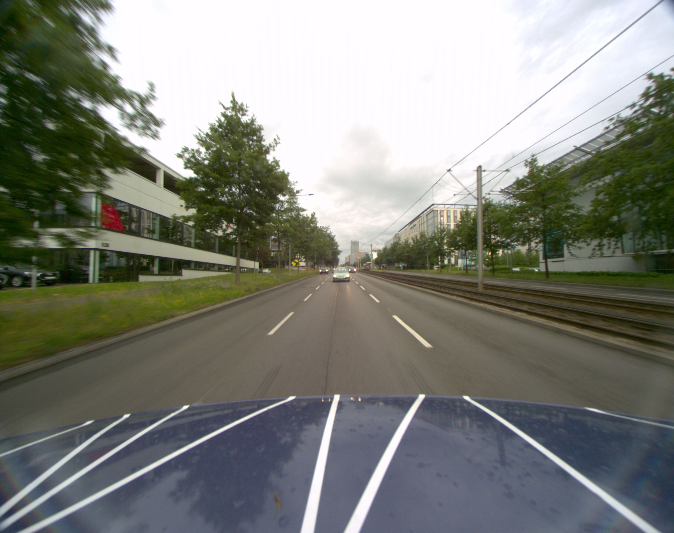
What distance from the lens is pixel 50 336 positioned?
5.34m

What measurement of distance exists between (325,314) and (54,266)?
6.63 metres

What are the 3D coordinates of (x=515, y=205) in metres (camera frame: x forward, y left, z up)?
(29.16, -20.59, 6.99)

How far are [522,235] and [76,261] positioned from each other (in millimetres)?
33014

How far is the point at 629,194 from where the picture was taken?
774 inches

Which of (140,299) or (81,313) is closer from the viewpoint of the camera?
(81,313)

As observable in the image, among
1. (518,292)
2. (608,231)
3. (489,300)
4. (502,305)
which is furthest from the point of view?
(608,231)

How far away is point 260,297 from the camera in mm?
14739

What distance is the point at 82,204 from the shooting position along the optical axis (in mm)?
5102

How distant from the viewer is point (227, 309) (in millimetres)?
10627

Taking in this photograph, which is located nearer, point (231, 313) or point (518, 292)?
point (231, 313)

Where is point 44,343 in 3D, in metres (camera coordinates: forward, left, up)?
(4.78, 5.58, -1.47)

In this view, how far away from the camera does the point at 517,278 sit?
30690mm

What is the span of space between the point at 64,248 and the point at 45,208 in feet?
3.15

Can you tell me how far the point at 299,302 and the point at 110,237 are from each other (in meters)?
17.0

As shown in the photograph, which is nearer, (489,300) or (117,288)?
(489,300)

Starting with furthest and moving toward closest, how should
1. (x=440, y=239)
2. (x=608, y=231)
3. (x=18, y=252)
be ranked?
(x=440, y=239) > (x=608, y=231) > (x=18, y=252)

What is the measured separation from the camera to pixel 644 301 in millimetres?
10987

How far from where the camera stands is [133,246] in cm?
2085

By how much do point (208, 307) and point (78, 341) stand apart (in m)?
4.69

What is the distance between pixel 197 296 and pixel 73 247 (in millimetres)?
7612

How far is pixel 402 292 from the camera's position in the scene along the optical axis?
593 inches

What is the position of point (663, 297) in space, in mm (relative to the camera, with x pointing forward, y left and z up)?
(13402, -17454, -1640)
